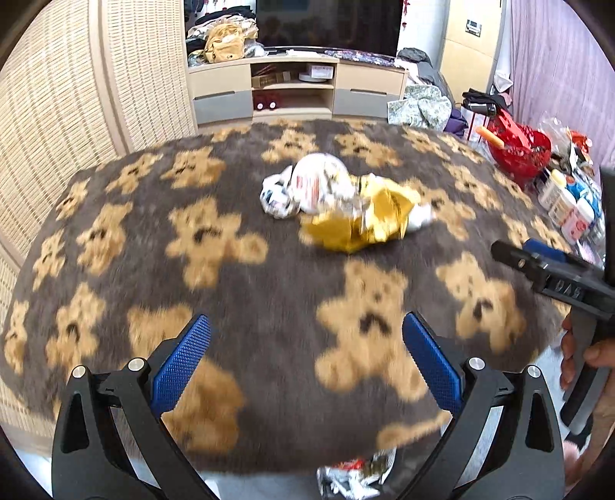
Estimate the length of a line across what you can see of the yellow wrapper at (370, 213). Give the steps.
True span: about 9.4 cm
Edges: (328, 249), (403, 187)
Apparent span = sqrt((403 - 328)^2 + (249 - 187)^2) = 97 px
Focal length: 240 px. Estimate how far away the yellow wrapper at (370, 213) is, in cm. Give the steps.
Depth = focal length * true span / apparent span = 240 * 9.4 / 97 = 23.3 cm
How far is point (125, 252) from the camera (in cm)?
22.2
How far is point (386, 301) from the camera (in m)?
0.203
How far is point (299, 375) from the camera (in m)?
0.161
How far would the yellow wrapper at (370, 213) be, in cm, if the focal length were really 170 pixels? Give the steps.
Depth = focal length * true span / apparent span = 170 * 9.4 / 97 = 16.5 cm
